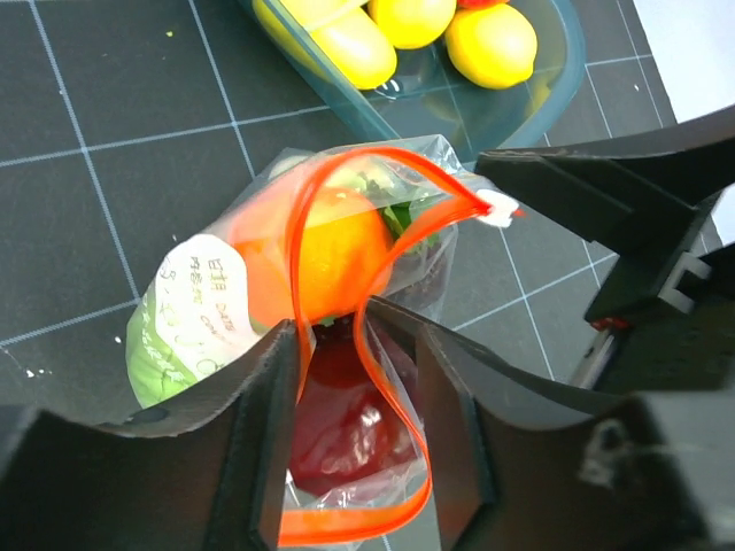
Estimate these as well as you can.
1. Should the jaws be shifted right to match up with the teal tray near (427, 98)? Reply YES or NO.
YES
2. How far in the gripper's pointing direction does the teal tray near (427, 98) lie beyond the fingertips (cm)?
The teal tray near (427, 98) is 31.9 centimetres ahead.
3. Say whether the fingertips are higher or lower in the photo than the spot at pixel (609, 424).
The fingertips are higher in the photo.
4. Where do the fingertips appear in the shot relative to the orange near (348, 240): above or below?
In the shot, the fingertips are below the orange near (348, 240).
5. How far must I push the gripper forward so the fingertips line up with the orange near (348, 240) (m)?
About 0.052 metres.
